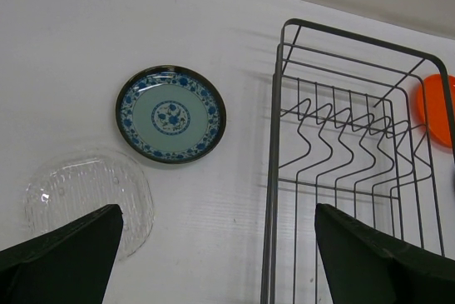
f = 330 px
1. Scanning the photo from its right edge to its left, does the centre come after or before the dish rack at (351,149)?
after
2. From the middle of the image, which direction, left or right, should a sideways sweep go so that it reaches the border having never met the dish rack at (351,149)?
left
